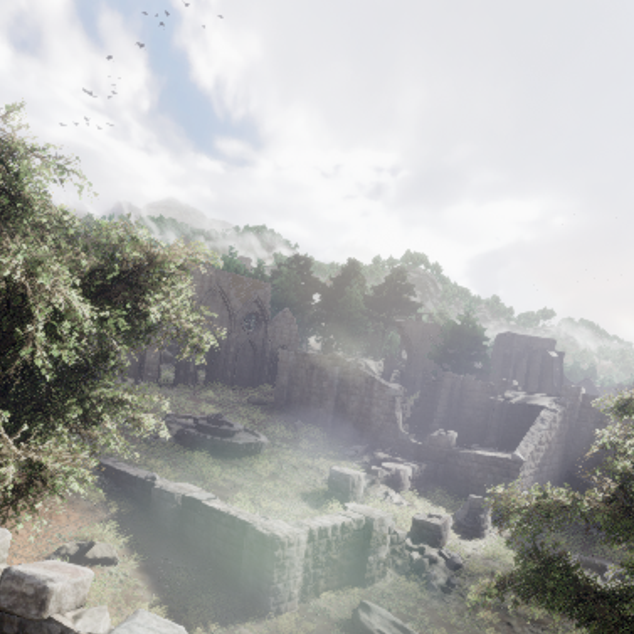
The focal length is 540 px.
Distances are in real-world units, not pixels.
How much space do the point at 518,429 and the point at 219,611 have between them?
103 ft

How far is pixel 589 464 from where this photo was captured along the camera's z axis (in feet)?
122

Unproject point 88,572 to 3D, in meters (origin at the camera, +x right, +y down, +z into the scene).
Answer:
(-2.76, 3.14, 6.20)

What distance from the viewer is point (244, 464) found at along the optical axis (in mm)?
27447

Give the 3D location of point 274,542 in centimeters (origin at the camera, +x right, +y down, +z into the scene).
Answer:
(-117, 648, 1446)

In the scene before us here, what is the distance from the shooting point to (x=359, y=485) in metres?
25.8

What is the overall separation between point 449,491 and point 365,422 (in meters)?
7.95

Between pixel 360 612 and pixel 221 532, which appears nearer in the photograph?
pixel 360 612

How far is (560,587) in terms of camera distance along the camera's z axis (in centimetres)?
915

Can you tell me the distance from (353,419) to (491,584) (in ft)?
91.3

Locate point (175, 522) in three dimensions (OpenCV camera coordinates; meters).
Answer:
(-4.83, 7.20, 17.80)

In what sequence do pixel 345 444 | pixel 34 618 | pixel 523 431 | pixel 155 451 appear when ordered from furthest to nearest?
pixel 523 431
pixel 345 444
pixel 155 451
pixel 34 618

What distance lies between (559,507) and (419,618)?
9.10 m

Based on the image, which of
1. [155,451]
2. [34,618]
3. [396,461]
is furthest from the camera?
[396,461]

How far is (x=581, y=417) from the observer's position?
37.3m

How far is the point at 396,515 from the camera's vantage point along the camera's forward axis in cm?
2544

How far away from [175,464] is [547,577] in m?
18.9

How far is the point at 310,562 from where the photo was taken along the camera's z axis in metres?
15.9

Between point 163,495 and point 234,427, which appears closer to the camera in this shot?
point 163,495

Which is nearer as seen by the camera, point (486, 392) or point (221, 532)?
point (221, 532)

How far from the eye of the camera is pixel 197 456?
25823 millimetres

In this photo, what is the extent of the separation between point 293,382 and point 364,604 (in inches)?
1084

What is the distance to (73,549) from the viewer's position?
1455cm
